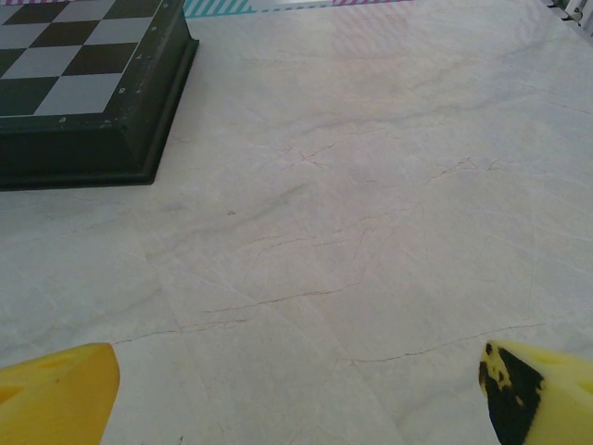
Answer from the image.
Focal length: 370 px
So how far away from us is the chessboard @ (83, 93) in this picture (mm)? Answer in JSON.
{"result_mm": 214}
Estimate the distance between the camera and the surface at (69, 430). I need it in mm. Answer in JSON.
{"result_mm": 75}
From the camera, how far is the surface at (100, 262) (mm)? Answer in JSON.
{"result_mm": 188}
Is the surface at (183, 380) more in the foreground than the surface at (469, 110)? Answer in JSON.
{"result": true}
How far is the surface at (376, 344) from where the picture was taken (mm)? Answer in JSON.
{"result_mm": 155}
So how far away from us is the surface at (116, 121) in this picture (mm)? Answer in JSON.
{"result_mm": 193}
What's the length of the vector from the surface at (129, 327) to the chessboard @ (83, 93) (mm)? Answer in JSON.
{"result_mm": 142}
